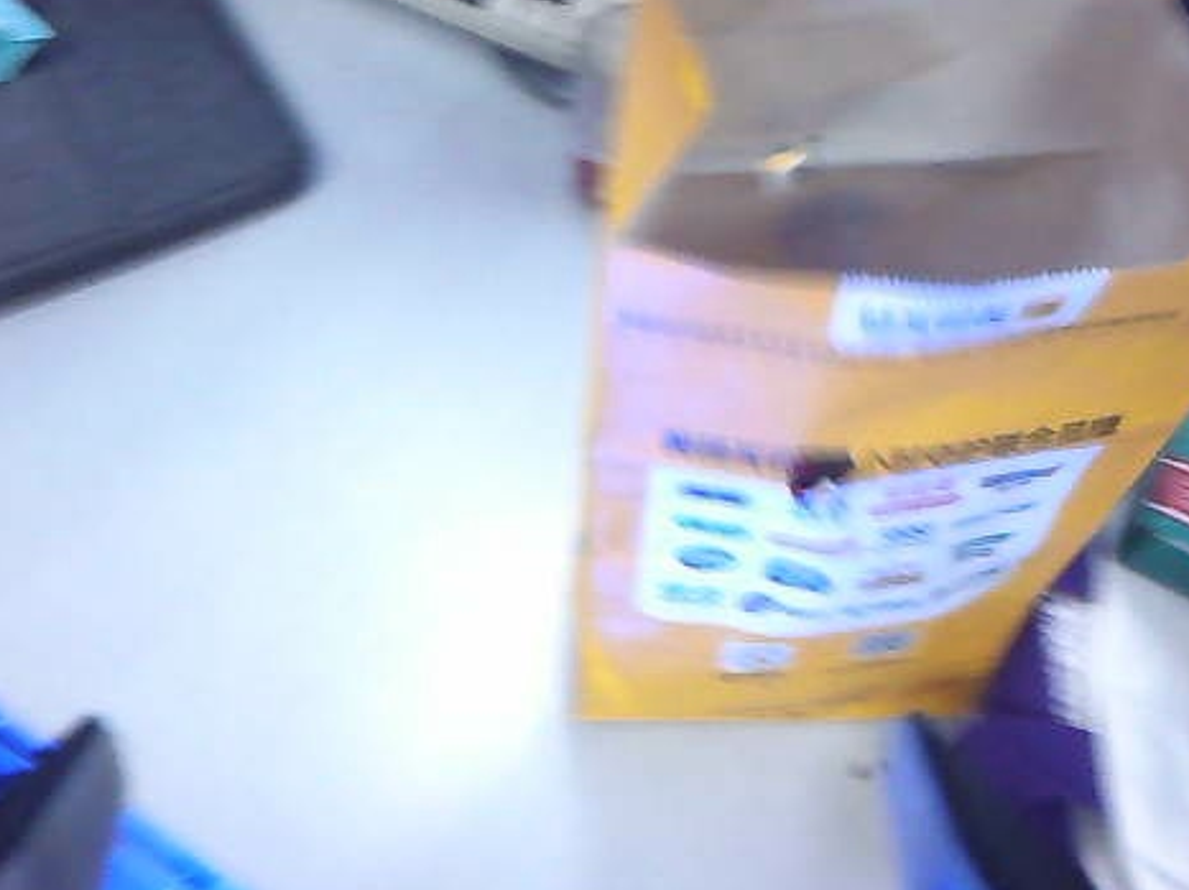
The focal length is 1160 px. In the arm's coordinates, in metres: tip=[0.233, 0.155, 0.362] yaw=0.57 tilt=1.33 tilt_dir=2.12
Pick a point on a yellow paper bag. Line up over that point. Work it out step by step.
Yellow paper bag: pixel (909, 365)
Where the gripper would land: below the picture
Gap right in the picture ≈ 0.075 m
Gap up in the picture ≈ 0.122 m
Picture right, in the arm's axes = (cos(yaw), sin(yaw)) = (cos(0.57), sin(0.57)) = (0.842, 0.540)
Picture up, in the arm's axes = (-sin(yaw), cos(yaw)) = (-0.540, 0.842)
Move = gap right × picture right + gap up × picture up = 0.075 × (0.842, 0.540) + 0.122 × (-0.540, 0.842) = (-0.003, 0.143) m
New position = tip + move = (0.233, 0.155) + (-0.003, 0.143) = (0.230, 0.298) m
Distance to move = √((-0.003)² + 0.143²) = 0.143 m
Lined up already (within 0.02 m)? 0.143 ≥ 0.02, so no
